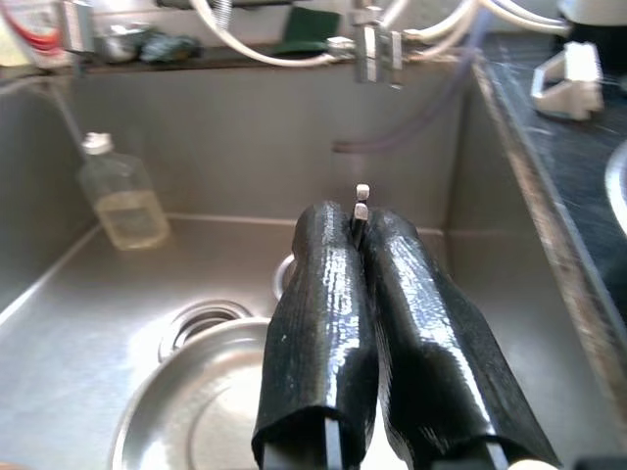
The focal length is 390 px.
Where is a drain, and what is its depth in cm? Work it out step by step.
Location: (203, 315)
Edge pixels: (161, 341), (236, 303)
Size in the image = sqrt((236 - 161)^2 + (341 - 303)^2) = 84 px
Real size: about 9.0 cm
Distance from the camera = focal length * real size / size in the image = 390 * 9.0 / 84 = 41.8 cm
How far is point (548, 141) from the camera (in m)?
0.216
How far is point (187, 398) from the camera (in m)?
0.358
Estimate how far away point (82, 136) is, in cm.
54.9
